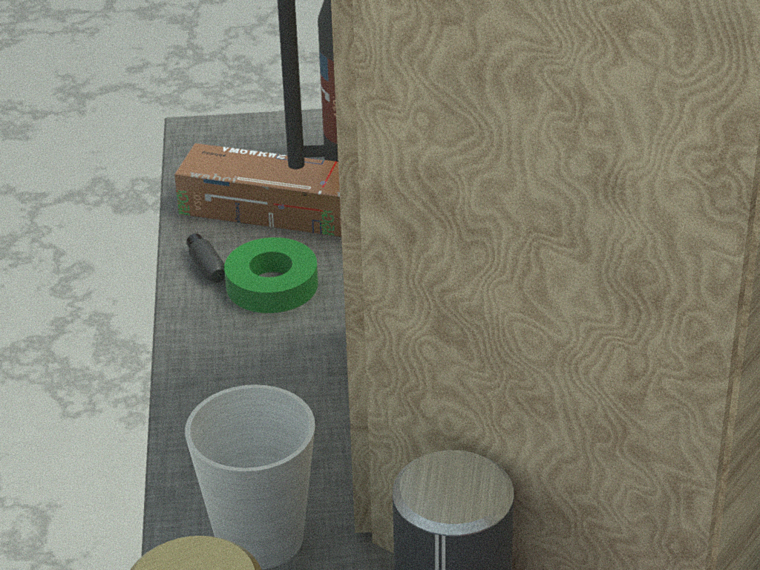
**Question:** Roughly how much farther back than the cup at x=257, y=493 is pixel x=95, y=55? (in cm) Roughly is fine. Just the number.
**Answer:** 223

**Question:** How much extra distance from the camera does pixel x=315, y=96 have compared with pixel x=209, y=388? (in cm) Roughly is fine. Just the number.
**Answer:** 191

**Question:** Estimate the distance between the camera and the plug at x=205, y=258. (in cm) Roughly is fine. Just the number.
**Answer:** 131

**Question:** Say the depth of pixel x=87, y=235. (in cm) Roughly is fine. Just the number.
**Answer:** 280

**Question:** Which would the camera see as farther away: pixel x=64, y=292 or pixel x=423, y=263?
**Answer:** pixel x=64, y=292

